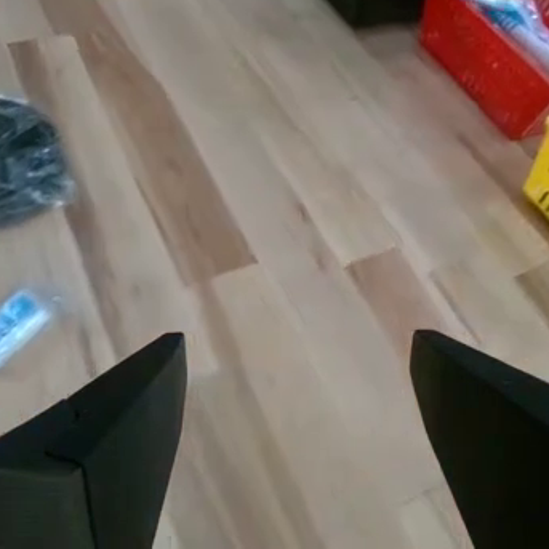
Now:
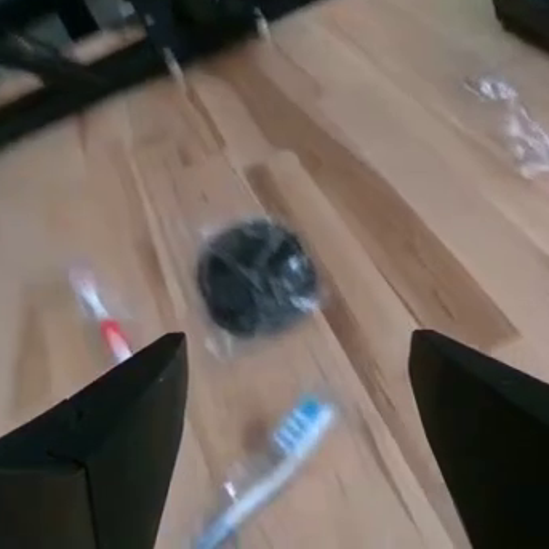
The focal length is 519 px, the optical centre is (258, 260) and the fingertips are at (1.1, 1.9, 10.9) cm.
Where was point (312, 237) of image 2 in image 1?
[72, 131]
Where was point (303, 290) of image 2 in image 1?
[46, 183]
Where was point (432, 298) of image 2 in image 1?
[183, 214]
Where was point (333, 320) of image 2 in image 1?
[74, 220]
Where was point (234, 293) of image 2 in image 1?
out of view
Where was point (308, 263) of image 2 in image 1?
[59, 156]
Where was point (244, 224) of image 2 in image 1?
out of view
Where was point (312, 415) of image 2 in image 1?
[25, 315]
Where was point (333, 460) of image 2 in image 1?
[38, 363]
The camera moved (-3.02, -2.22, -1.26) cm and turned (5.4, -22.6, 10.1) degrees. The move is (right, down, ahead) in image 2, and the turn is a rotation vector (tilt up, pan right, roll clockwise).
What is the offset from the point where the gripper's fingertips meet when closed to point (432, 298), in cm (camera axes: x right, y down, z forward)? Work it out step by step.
Match in image 1: (183, 214)
Lens distortion: small
With the camera's turn undone = (183, 214) rotated by (-5.4, 22.6, -10.1) degrees = (387, 259)
Disparity in x = 387 - 432 = -45 px
Pixels from centre = 387 - 258 = 129 px
Depth = (focal length * move right - pixels from centre * move ahead) / disparity = (519 * (-3.02) - 129 * (-1.26)) / (-45) = (-1567.38 - (-162.54)) / (-45) = -1404.84 / (-45) = 31.2 cm
Right of the camera = (x - centre x) * depth / focal length = (432 - 258) * 31.2 / 519 = 10.5 cm
Down from the camera = (y - centre y) * depth / focal length = (298 - 260) * 31.2 / 519 = 2.3 cm
From the fingertips = (right, down, depth) - fingertips = (10.5, 2.3, 31.2) - (1.1, 1.9, 10.9) = (9.4, 0.4, 20.3) cm
Between the fingers? no
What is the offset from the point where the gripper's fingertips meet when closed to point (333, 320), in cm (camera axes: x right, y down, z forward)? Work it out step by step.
Match in image 1: (74, 220)
Lens distortion: small
With the camera's turn undone = (74, 220) rotated by (-5.4, 22.6, -10.1) degrees = (285, 284)
Disparity in x = 285 - 333 = -48 px
Pixels from centre = 285 - 258 = 27 px
Depth = (focal length * move right - pixels from centre * move ahead) / disparity = (519 * (-3.02) - 27 * (-1.26)) / (-48) = (-1567.38 - (-34.02)) / (-48) = -1533.36 / (-48) = 31.9 cm
Right of the camera = (x - centre x) * depth / focal length = (333 - 258) * 31.9 / 519 = 4.6 cm
Down from the camera = (y - centre y) * depth / focal length = (320 - 260) * 31.9 / 519 = 3.7 cm
From the fingertips = (right, down, depth) - fingertips = (4.6, 3.7, 31.9) - (1.1, 1.9, 10.9) = (3.5, 1.8, 21.0) cm
Between the fingers? no
